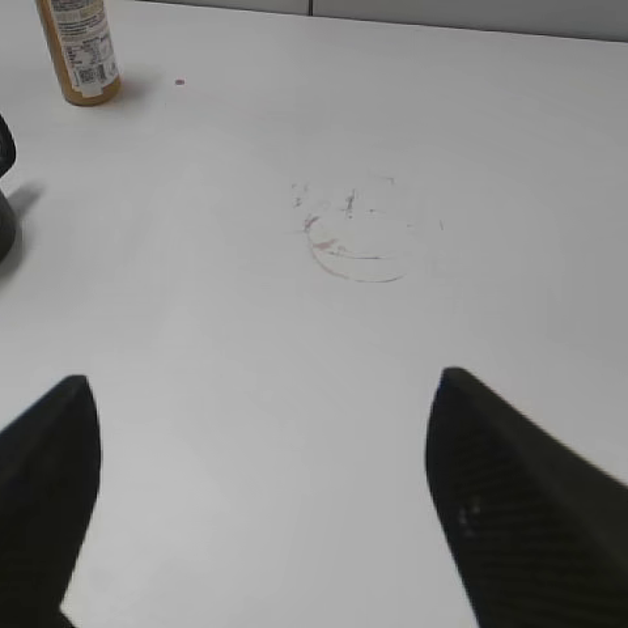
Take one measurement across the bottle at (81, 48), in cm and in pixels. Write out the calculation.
Actual size ≈ 4.8 cm
Edge pixels: (51, 55), (110, 42)
Size in pixels = √((110 - 51)² + (55 - 42)²) = 60 px
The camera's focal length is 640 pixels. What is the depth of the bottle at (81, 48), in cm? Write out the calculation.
Depth = focal length · actual size / size in pixels = 640 · 4.8 / 60 = 51.2 cm
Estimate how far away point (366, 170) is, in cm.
48.7
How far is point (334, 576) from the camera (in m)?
0.303
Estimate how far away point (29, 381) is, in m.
0.373
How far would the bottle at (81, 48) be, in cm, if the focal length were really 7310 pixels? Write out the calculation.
Depth = focal length · actual size / size in pixels = 7310 · 4.8 / 60 = 584.8 cm
